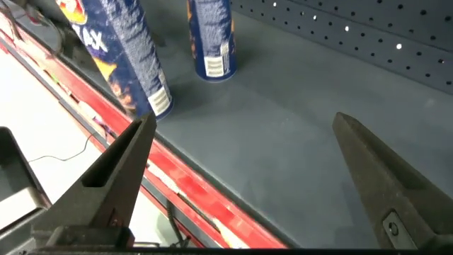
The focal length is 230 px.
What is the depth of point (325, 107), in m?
0.30
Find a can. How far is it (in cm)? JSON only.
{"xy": [107, 21], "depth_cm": 19.0}
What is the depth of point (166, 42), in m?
0.41
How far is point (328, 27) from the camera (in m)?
0.36
